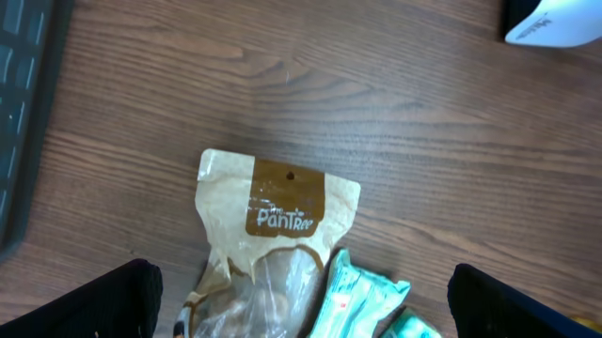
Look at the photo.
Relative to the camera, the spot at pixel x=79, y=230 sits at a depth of 29.4 centimetres.
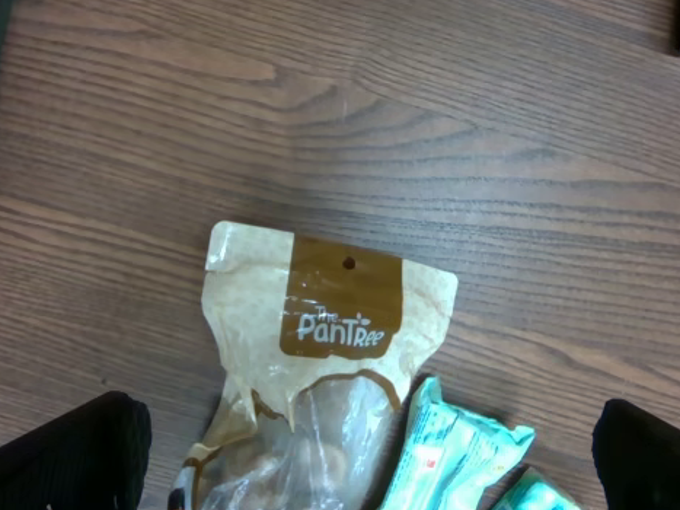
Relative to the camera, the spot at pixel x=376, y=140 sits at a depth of 30.0 centimetres.
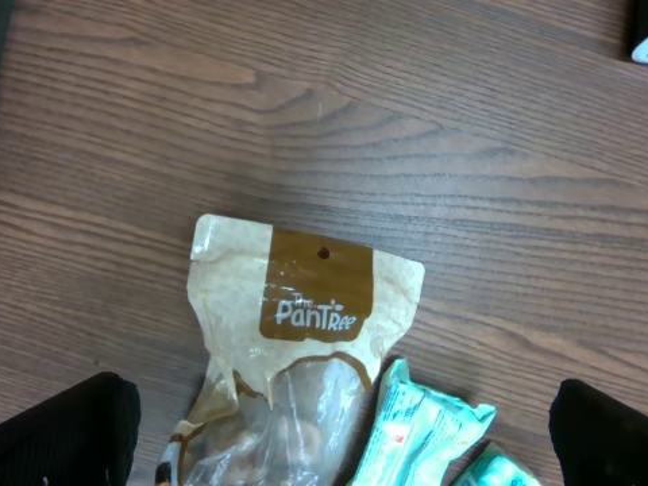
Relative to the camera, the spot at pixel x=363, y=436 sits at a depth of 29.3 centimetres.
